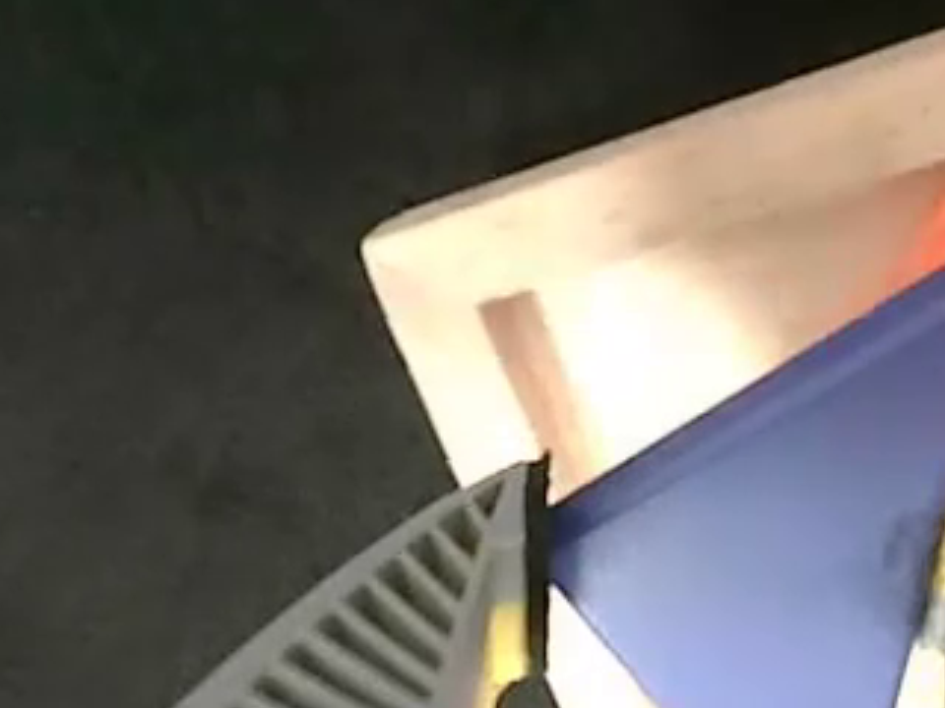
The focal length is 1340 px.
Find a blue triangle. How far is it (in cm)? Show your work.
Location: (748, 561)
Edge pixels: (595, 484), (927, 578)
Span in pixels = √((927 - 595)² + (578 - 484)²) = 345 px
True span ≈ 3.0 cm
Distance = focal length · true span / span in pixels = 1340 · 3.0 / 345 = 11.7 cm
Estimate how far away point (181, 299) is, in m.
0.15
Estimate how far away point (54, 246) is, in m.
0.15
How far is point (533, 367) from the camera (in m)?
0.14
